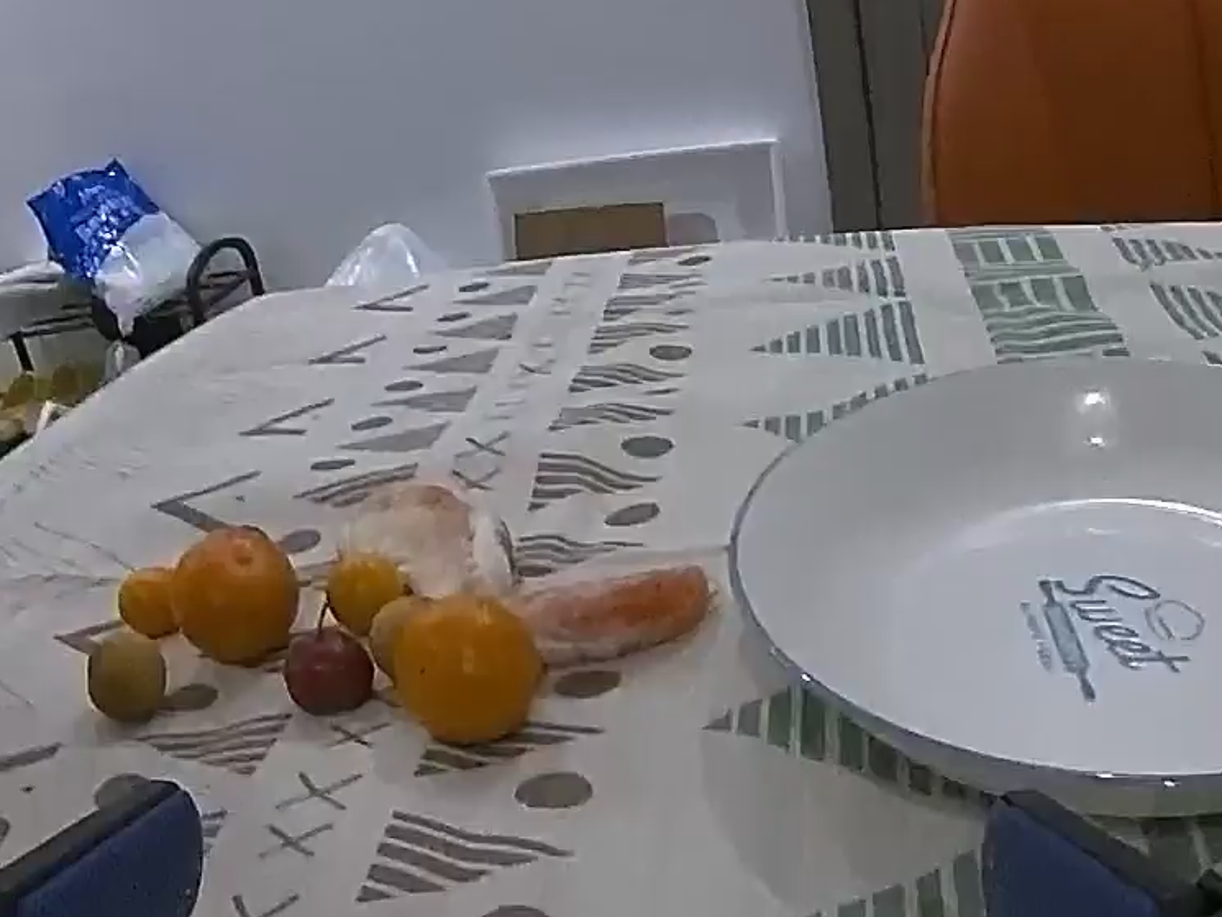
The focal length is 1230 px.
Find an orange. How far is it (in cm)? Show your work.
Location: (465, 652)
Edges: (455, 595), (479, 741)
Span in pixels = sqrt((479 - 455)^2 + (741 - 595)^2) = 148 px
True span ≈ 3.8 cm
Depth = focal length * true span / span in pixels = 1230 * 3.8 / 148 = 31.6 cm
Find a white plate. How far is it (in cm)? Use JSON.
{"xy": [1111, 584], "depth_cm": 32.0}
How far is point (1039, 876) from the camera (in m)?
0.12
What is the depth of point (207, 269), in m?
2.06
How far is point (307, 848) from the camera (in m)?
0.29
